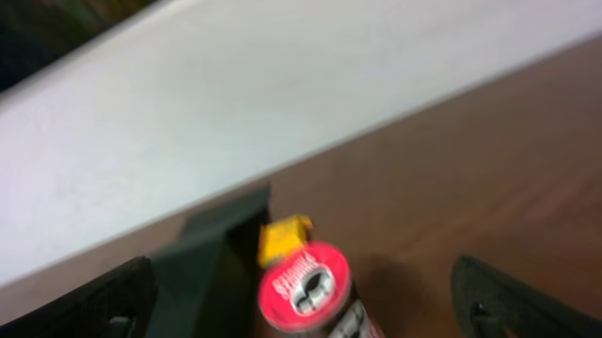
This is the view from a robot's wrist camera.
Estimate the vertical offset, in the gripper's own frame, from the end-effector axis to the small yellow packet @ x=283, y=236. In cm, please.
You'd move 18.0 cm down.
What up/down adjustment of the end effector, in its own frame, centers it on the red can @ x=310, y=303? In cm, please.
Go 9.5 cm down.
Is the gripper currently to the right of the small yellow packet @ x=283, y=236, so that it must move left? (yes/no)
Yes.
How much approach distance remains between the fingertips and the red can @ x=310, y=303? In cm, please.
The red can @ x=310, y=303 is 7.4 cm ahead.
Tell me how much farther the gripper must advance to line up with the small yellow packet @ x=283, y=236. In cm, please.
26.0 cm or so.
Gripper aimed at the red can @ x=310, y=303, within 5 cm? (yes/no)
No.
